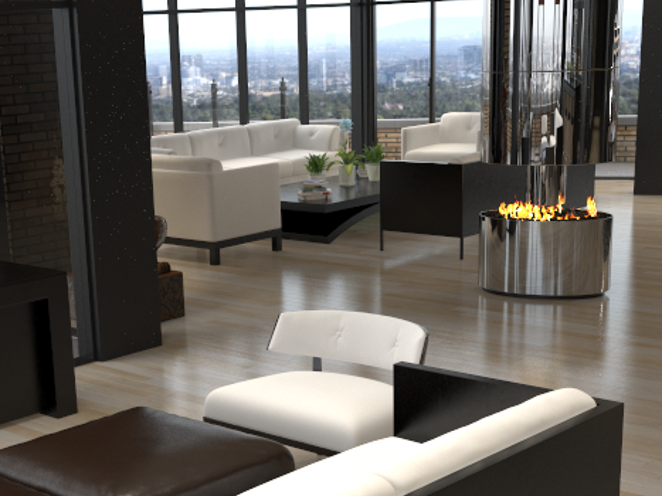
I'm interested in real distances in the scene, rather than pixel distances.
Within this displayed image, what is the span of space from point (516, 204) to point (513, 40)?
3.58ft

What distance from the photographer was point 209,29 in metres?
13.3

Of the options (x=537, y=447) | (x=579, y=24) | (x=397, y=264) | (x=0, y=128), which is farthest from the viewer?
(x=397, y=264)

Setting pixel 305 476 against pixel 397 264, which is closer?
pixel 305 476

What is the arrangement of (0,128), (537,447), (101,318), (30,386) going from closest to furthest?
(537,447) → (30,386) → (0,128) → (101,318)

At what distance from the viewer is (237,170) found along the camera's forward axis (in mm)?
10281

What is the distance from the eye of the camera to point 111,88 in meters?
7.14

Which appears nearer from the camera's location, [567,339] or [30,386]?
[30,386]

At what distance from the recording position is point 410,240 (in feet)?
36.4

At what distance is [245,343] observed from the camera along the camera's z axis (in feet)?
25.0

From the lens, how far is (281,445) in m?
4.38

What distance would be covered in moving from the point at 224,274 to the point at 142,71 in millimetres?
2798

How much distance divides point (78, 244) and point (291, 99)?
24.5 ft

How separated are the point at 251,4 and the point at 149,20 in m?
1.49

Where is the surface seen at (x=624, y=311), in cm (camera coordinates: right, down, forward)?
(185, 41, 824)

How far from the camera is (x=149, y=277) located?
749 centimetres

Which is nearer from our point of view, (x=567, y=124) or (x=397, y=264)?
(x=567, y=124)

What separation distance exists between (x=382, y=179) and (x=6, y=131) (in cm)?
436

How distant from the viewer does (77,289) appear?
720cm

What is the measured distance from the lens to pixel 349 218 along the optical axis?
11.2m

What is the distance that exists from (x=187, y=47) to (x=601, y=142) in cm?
584

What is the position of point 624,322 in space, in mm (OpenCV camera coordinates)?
(1786, 469, 7936)

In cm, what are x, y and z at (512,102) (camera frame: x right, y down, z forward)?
(116, -93, 850)
